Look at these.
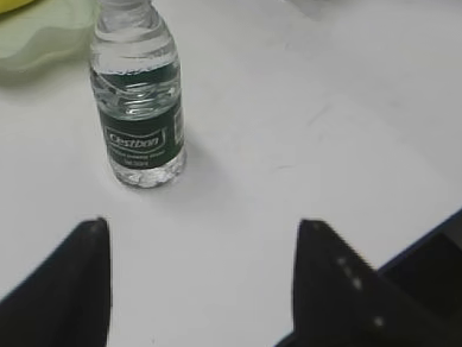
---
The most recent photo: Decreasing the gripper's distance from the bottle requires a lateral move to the left.
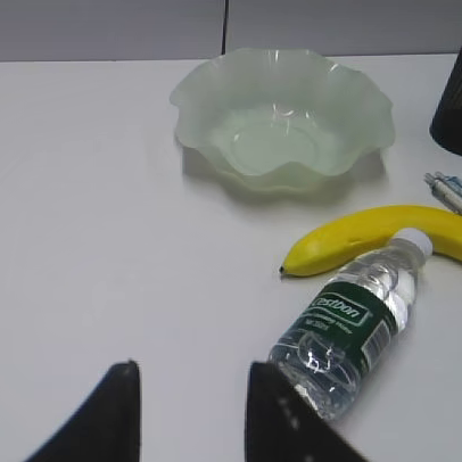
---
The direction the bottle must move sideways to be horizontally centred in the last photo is left.
